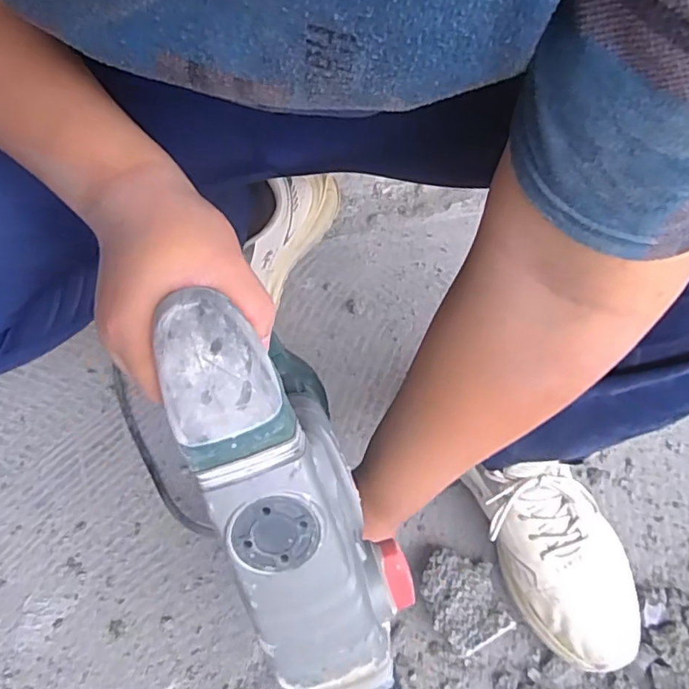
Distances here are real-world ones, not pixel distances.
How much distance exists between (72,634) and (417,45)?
577 millimetres

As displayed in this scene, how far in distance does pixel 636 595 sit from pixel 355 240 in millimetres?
532

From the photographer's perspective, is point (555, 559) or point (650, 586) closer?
point (555, 559)

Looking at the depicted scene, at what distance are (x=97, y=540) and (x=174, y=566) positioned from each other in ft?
0.290

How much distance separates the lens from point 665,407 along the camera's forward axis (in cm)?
38.2

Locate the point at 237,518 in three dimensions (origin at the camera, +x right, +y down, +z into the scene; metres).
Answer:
(-0.053, 0.087, 0.283)

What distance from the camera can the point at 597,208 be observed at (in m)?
0.225

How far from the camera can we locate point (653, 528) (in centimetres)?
58.7

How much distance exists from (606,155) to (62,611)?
593mm

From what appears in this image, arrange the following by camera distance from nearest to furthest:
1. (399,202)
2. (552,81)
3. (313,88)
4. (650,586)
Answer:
(552,81) → (313,88) → (650,586) → (399,202)

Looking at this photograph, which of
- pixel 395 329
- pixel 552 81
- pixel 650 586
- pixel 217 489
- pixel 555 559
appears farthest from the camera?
pixel 395 329

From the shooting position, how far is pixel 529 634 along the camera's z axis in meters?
0.531

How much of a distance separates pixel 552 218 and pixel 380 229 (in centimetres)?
59.5

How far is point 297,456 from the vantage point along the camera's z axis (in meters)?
0.280

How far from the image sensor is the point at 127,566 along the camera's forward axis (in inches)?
22.31

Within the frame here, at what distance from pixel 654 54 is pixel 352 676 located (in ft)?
1.043

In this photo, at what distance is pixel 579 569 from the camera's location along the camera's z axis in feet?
1.619

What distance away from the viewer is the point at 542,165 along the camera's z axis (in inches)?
9.09

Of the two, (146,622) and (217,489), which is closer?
(217,489)

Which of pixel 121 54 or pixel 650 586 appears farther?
pixel 650 586

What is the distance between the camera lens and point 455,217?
84.0cm

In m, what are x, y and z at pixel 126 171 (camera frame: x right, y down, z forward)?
(-0.110, -0.087, 0.284)

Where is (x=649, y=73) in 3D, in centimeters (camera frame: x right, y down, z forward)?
(8.9, -8.0, 17.3)
